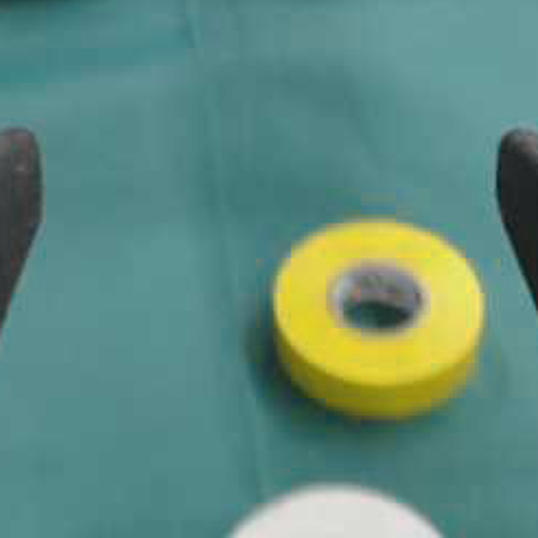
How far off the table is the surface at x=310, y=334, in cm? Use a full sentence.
Relative to the table, the height of the surface at x=310, y=334 is 1.7 centimetres.
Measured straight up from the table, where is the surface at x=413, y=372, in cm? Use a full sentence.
Measured up from the table, the surface at x=413, y=372 is at 1.7 centimetres.
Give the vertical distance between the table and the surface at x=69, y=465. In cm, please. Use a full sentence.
Relative to the table, the height of the surface at x=69, y=465 is 0.0 centimetres.
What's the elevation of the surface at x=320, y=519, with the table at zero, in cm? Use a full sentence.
Relative to the table, the height of the surface at x=320, y=519 is 1.8 centimetres.
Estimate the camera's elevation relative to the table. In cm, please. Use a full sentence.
The lens's height over the table is 39.2 centimetres.
